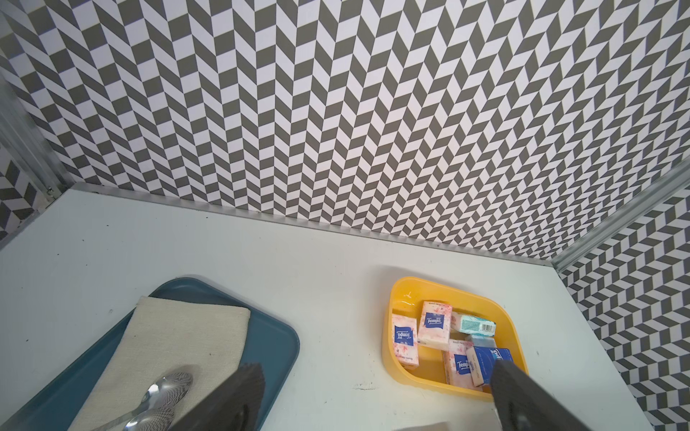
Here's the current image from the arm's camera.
fingertips to the beige cloth at (175,334), forward component along the tool axis only?
A. 6.5 inches
B. 11.5 inches
Answer: A
Relative to the gripper, how far over to the left or right is the beige cloth at (175,334)?
A. left: 9.9 inches
B. right: 9.9 inches
Answer: A
How far across, left or right, is the blue tray at (271,346) from the jaws?
A. right: 5.3 inches
B. left: 5.3 inches
Answer: B
How far from the camera would you say the blue tray at (271,346) is?
A. 9.0 inches
B. 14.4 inches
Answer: B
